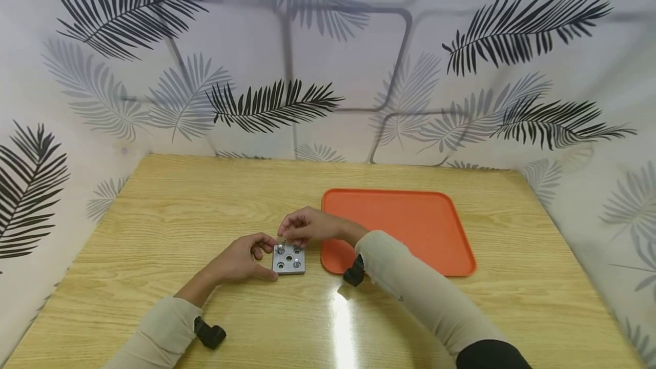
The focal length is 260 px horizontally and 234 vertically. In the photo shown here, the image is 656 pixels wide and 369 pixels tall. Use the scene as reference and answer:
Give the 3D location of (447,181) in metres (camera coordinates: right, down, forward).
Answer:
(0.309, -0.010, 0.676)

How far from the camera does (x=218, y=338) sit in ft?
1.328

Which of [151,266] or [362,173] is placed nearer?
[151,266]

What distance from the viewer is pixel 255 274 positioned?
0.453 meters

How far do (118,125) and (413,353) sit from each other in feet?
2.401

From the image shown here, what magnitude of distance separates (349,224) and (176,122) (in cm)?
44.9

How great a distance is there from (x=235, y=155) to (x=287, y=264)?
0.350 m

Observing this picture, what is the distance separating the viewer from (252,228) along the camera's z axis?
56.1 centimetres

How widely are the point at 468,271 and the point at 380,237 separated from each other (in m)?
0.234

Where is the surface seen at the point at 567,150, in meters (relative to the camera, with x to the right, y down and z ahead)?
(0.522, -0.083, 0.574)

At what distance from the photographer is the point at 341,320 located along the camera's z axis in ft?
1.485

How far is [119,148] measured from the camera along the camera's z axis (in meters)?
0.592

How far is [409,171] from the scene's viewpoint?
687 mm

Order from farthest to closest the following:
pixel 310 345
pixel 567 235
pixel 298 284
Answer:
pixel 567 235 > pixel 298 284 > pixel 310 345

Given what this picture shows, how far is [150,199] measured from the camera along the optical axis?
59.8cm

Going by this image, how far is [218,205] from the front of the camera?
596mm

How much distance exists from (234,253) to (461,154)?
0.573 m

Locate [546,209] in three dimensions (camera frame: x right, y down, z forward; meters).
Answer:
(0.525, 0.064, 0.633)

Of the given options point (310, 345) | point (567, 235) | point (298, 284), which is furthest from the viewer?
point (567, 235)

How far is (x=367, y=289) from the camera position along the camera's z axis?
0.484m

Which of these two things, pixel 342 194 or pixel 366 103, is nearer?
pixel 366 103

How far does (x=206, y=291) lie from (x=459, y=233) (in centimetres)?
49.3

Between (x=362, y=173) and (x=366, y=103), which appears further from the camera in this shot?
(x=362, y=173)
